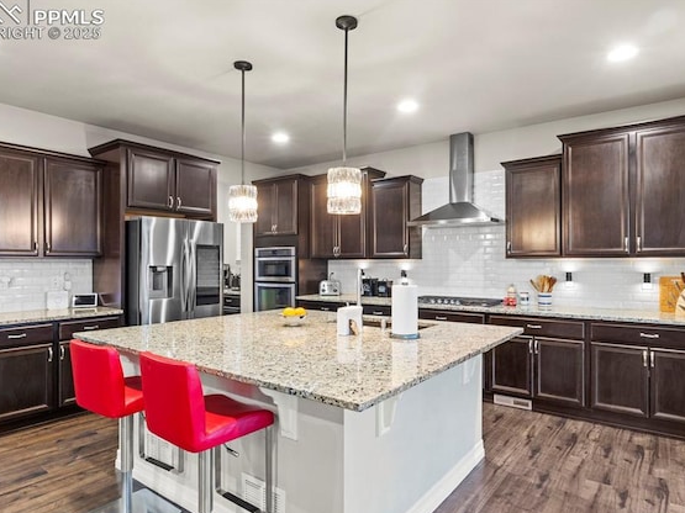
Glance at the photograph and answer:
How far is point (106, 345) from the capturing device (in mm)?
2434

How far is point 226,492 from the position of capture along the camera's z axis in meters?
2.25

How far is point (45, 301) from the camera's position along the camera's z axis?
4.20m

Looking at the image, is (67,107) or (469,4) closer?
(469,4)

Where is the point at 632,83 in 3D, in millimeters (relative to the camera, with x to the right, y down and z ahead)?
(2294, -1371, 3504)

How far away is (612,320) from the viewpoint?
3570 mm

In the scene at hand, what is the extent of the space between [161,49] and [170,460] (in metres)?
2.59

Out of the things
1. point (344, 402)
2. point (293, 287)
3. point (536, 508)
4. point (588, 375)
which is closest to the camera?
point (344, 402)

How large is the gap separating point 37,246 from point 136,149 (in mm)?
1212

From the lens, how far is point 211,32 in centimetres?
276

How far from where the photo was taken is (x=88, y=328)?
3914 millimetres

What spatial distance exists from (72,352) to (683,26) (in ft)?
12.8

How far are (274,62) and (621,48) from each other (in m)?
2.34

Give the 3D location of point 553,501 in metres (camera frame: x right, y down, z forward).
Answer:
(1.19, 1.38, 2.49)

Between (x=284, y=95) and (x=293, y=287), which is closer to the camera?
(x=284, y=95)

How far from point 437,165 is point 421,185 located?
293mm

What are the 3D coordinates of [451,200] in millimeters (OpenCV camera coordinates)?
(1208, -624, 4928)

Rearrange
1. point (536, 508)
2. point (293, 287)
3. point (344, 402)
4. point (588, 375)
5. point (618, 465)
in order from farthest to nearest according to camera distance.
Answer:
point (293, 287)
point (588, 375)
point (618, 465)
point (536, 508)
point (344, 402)

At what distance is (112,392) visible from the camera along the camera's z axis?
6.69 ft

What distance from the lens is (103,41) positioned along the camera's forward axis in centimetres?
285

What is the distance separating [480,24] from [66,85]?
3.14 m

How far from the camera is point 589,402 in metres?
3.69

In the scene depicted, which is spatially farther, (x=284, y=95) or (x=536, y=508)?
(x=284, y=95)
